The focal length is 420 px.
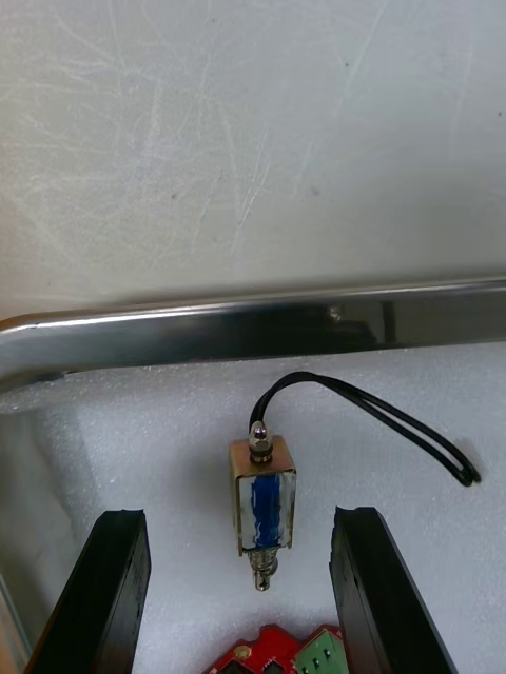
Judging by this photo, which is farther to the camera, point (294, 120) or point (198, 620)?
point (198, 620)

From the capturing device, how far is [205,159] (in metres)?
0.10

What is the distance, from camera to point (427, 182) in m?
0.10

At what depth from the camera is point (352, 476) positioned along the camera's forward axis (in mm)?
124

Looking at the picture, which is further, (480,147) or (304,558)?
(304,558)

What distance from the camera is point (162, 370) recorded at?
0.368 feet

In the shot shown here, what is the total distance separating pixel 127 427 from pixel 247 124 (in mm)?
86

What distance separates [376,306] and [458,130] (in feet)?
0.17

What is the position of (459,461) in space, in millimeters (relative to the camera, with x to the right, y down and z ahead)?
(64, 40, 122)

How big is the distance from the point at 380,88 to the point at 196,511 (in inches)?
4.93

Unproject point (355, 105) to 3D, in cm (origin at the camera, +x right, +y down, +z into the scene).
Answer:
(2.6, -5.1, 9.5)

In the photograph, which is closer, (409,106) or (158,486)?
(409,106)

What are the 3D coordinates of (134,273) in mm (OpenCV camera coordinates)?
(-28, -14, 108)

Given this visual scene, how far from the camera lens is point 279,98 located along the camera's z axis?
0.310 ft

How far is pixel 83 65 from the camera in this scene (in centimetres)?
9.3

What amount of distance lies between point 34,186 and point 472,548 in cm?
16.8

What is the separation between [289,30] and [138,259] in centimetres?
6.3

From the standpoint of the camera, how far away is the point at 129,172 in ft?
0.33

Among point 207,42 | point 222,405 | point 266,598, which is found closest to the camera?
point 207,42

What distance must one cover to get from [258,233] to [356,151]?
3.0 cm

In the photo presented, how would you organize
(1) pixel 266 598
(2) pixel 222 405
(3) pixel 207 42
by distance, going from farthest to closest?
(1) pixel 266 598 > (2) pixel 222 405 > (3) pixel 207 42

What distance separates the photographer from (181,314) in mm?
81

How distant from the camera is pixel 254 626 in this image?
0.14 m
